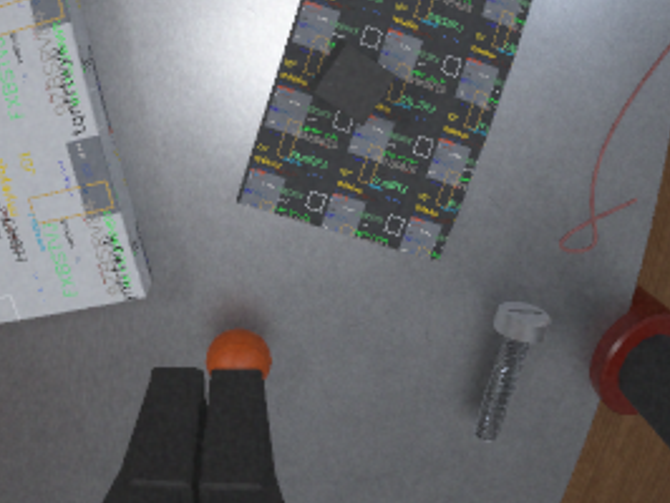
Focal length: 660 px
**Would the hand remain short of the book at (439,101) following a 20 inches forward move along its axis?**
no

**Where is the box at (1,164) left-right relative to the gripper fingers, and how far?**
About 5.8 inches left.

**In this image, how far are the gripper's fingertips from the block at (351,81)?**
The gap is 10.2 inches.

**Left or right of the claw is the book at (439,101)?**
right

